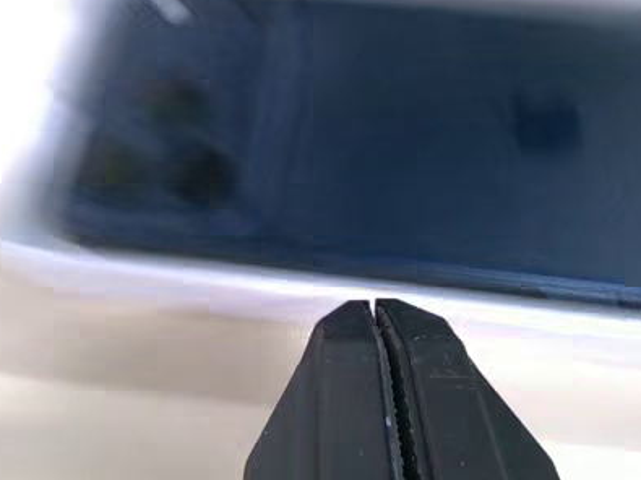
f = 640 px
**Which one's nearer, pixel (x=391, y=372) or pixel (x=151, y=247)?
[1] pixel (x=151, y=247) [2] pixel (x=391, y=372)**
2

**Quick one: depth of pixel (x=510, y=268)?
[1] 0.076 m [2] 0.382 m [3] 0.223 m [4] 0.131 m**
4

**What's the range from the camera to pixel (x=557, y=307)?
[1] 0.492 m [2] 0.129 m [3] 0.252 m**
2

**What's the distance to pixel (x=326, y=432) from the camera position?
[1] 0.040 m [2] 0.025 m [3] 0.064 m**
3

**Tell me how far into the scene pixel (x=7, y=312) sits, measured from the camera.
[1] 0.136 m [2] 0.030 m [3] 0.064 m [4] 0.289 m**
1

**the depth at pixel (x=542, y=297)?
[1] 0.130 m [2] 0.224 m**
1

